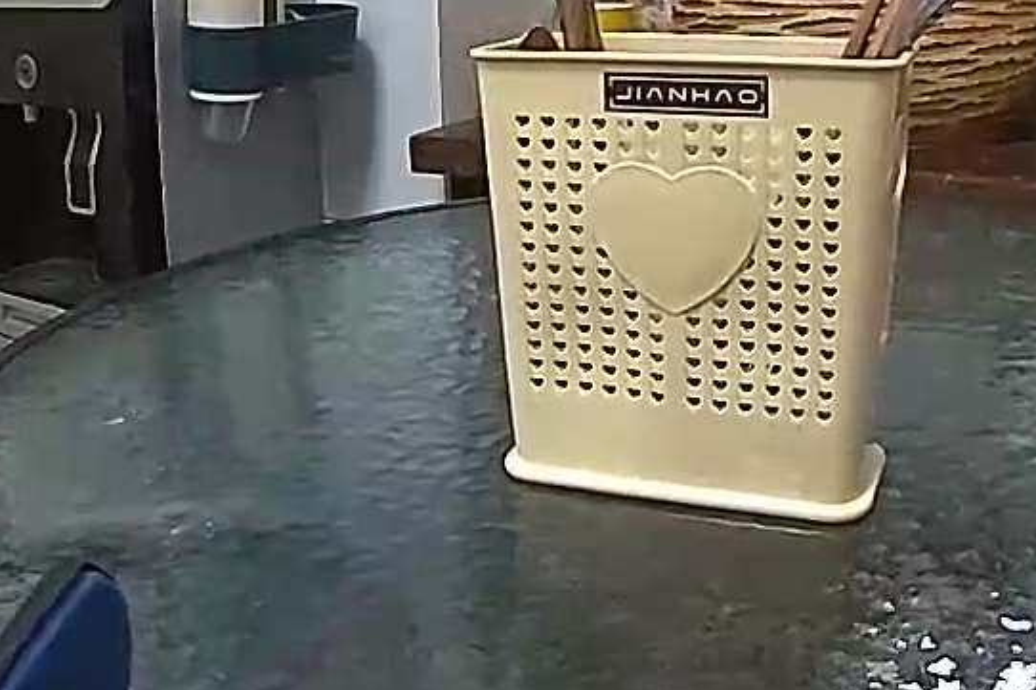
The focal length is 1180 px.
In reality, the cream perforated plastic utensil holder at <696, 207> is 13.3 centimetres wide.
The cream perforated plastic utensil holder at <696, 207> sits 37.5 centimetres from the camera.
